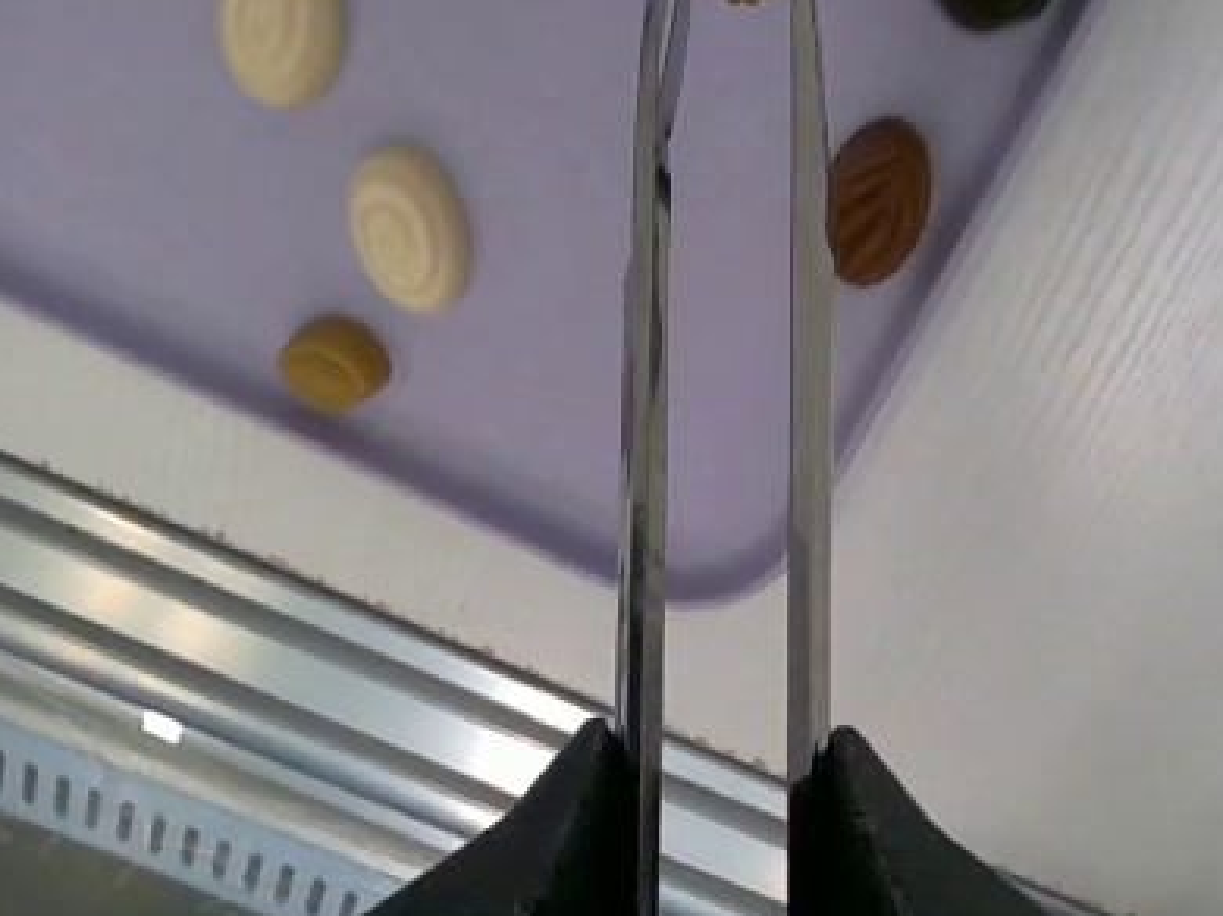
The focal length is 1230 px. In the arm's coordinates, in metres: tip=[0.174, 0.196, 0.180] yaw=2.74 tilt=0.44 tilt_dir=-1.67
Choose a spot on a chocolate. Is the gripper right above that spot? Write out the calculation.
Chocolate: pixel (882, 174)
Spot straight below the gripper: (829, 382)
Error right in the picture ~ 0.011 m
Error up in the picture ~ 0.049 m
Picture right, in the arm's axes = (cos(yaw), sin(yaw)) = (cos(2.74), sin(2.74)) = (-0.920, 0.391)
Picture up, in the arm's axes = (-sin(yaw), cos(yaw)) = (-0.391, -0.920)
Move = error right * picture right + error up * picture up = 0.011 * (-0.920, 0.391) + 0.049 * (-0.391, -0.920) = (-0.029, -0.041) m
New position = tip + move = (0.174, 0.196) + (-0.029, -0.041) = (0.145, 0.155) m
Distance to move = sqrt((-0.029)**2 + (-0.041)**2) = 0.050 m
Lined up (within 0.02 m)? 0.050 >= 0.02, so no
